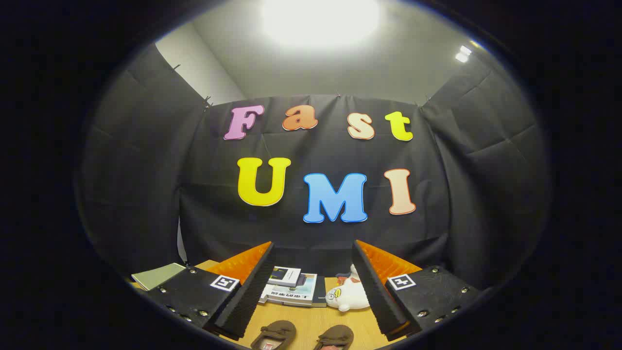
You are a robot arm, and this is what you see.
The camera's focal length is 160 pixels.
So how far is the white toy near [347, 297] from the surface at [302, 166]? 0.768 m
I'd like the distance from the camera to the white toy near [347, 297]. 0.376 m
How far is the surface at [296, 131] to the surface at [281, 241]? 0.767 m
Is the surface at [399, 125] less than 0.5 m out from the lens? No
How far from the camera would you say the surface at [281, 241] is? 0.804 m
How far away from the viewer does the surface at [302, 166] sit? 0.905 m
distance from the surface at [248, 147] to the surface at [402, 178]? 0.978 m
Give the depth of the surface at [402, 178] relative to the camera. 0.854 m
